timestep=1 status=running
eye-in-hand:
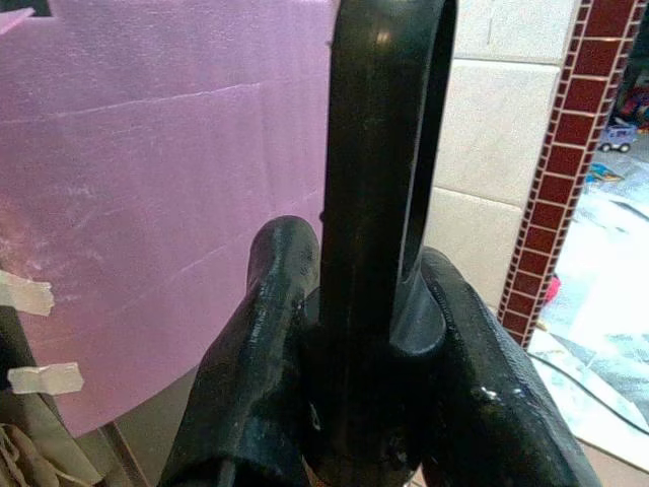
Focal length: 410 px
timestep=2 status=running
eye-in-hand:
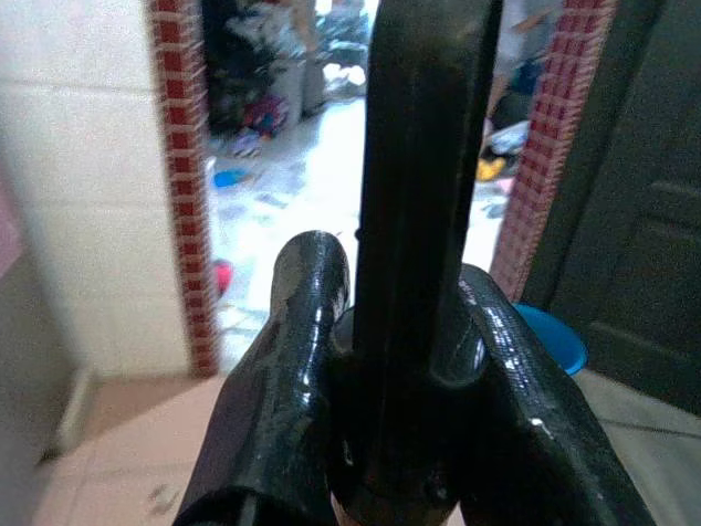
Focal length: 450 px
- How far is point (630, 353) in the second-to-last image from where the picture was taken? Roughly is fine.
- Roughly 105 centimetres.
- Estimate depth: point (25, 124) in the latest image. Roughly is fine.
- Roughly 85 centimetres.
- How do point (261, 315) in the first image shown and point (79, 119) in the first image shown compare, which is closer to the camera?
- Point (261, 315) in the first image shown.
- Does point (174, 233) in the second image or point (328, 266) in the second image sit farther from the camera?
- Point (174, 233) in the second image.
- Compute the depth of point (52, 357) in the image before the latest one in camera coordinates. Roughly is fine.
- Roughly 36 centimetres.
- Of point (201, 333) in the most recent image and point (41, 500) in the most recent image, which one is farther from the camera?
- Point (201, 333) in the most recent image.
